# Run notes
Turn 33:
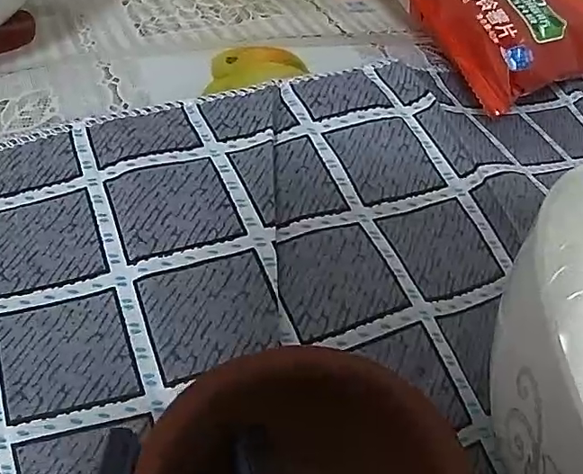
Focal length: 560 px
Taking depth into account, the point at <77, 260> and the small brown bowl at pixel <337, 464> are ninety-four millimetres apart.
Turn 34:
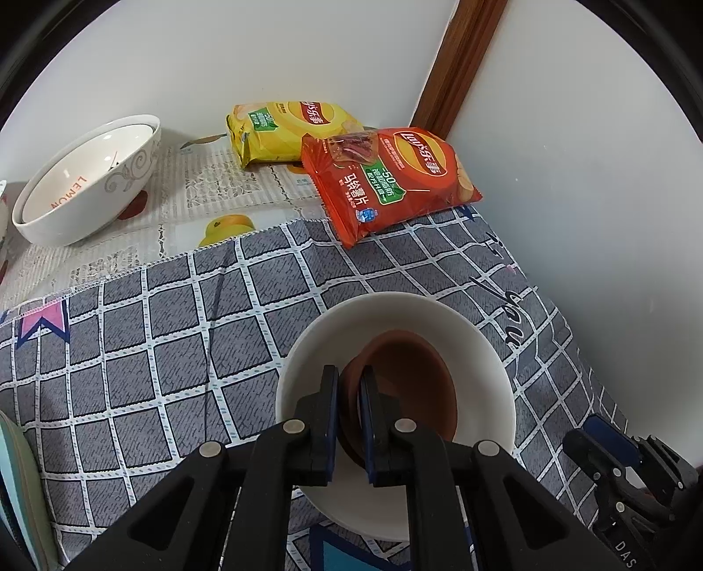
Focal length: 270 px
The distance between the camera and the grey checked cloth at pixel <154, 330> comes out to one hundred forty-seven millimetres.
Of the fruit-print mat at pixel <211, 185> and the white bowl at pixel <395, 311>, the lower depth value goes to the white bowl.
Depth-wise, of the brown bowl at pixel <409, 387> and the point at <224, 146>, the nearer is the brown bowl at pixel <409, 387>.
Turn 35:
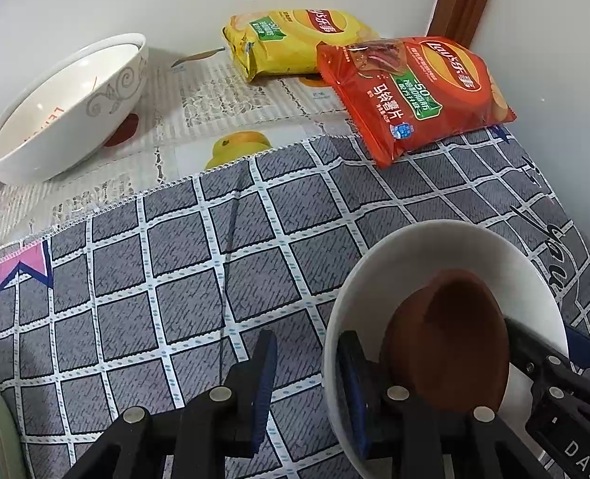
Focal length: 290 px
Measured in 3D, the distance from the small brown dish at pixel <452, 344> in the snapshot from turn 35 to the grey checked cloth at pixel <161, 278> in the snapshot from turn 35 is one hundred fifty-four millimetres.
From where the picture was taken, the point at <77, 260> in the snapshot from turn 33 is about one hundred fifty-five millimetres away.
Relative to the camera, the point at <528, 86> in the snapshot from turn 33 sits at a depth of two hundred twenty-five millimetres.
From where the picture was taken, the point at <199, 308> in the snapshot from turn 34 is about one hundred sixty-three millimetres away.
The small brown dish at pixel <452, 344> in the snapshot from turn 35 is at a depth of one hundred ten millimetres.
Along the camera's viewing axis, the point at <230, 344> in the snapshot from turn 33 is one hundred forty-six millimetres out.
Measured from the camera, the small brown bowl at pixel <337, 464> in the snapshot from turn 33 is one hundred twenty-six millimetres away.
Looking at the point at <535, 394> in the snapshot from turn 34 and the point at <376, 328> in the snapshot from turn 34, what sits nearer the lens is the point at <376, 328> in the snapshot from turn 34.
